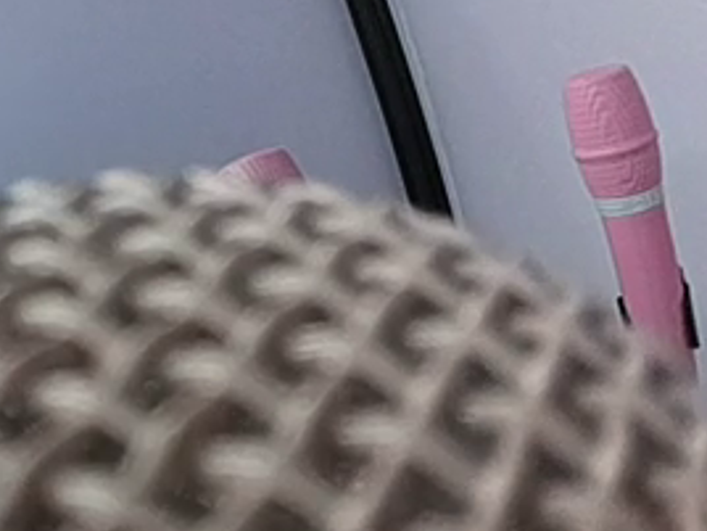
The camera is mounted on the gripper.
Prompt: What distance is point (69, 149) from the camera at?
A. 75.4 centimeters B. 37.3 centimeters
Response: A. 75.4 centimeters

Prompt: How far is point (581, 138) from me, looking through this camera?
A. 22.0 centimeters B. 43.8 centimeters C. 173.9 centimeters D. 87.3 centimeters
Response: B. 43.8 centimeters

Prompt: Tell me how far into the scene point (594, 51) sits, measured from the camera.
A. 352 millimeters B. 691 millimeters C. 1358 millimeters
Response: B. 691 millimeters

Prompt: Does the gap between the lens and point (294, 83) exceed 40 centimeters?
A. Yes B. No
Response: A. Yes

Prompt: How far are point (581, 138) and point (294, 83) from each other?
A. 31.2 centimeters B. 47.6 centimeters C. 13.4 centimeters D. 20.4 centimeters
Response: B. 47.6 centimeters

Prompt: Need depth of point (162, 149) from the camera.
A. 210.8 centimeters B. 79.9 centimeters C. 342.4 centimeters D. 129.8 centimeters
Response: B. 79.9 centimeters

